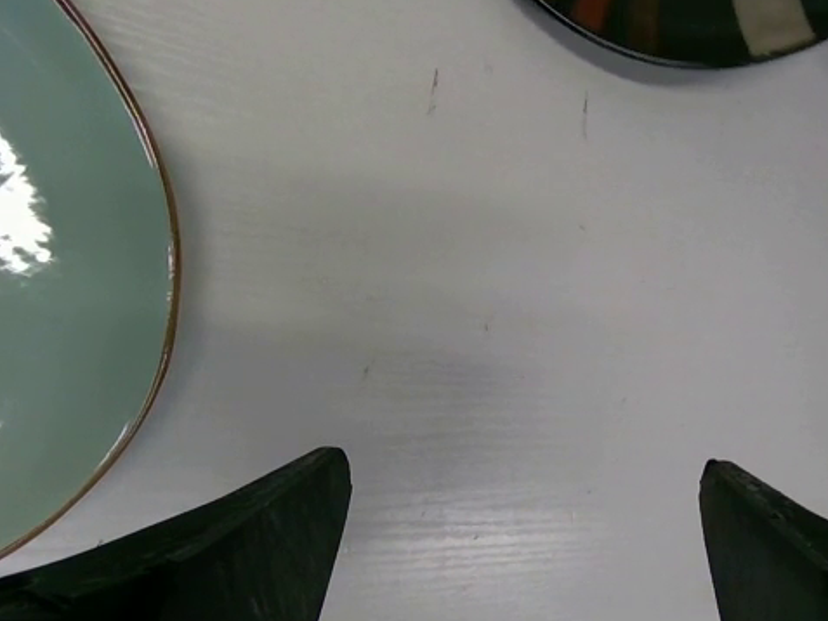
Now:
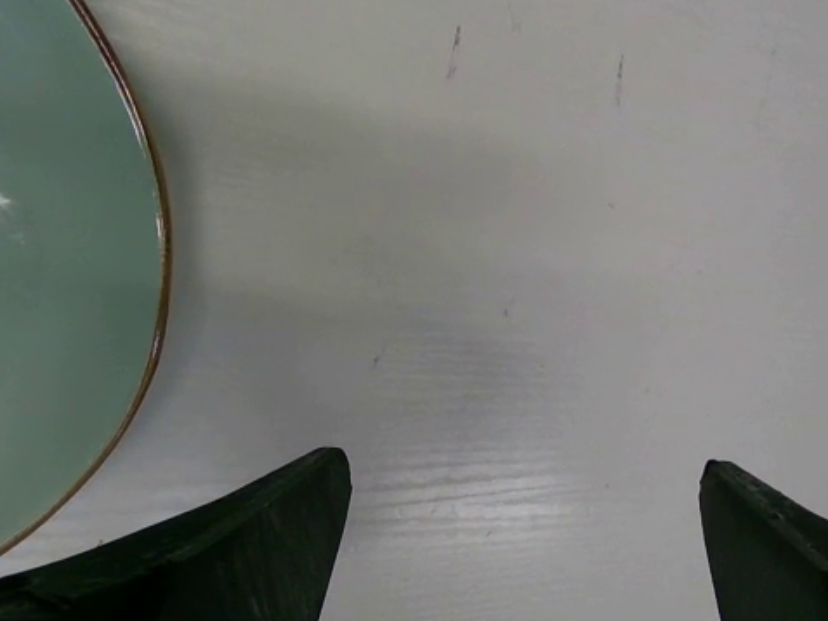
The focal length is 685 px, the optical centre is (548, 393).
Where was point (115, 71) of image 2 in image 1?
[134, 112]
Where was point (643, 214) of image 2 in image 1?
[612, 235]
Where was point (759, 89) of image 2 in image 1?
[716, 121]
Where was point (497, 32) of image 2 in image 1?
[471, 74]
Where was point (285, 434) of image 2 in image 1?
[282, 439]
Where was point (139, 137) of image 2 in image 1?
[153, 168]
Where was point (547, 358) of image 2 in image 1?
[527, 369]
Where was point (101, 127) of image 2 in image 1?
[120, 160]
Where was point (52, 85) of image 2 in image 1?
[80, 125]
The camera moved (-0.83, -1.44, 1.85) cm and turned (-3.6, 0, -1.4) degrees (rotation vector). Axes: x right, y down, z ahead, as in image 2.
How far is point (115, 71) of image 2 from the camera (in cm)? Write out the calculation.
In image 1: (134, 112)
Lens distortion: small
With the camera's turn undone = (134, 112) rotated by (3.6, 0, 1.4) degrees = (130, 50)
Disparity in y = 50 − 71 = -21 px
Pixels from centre = 50 − 393 = -343 px
Depth = (focal length × move down − pixels from centre × move ahead) ÷ disparity = (685 × (-1.44) − (-343) × 1.85) ÷ (-21) = (-986.4 − (-634.55)) ÷ (-21) = -351.85 ÷ (-21) = 16.8 cm
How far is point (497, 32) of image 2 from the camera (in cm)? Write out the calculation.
In image 1: (471, 74)
Lens distortion: small
With the camera's turn undone = (471, 74) rotated by (3.6, 0, 1.4) degrees = (477, 18)
Disparity in x = 477 − 497 = -20 px
Pixels from centre = 477 − 548 = -71 px
Depth = (focal length × move right − pixels from centre × move ahead) ÷ disparity = (685 × (-0.83) − (-71) × 1.85) ÷ (-20) = (-568.55 − (-131.35)) ÷ (-20) = -437.2 ÷ (-20) = 21.9 cm
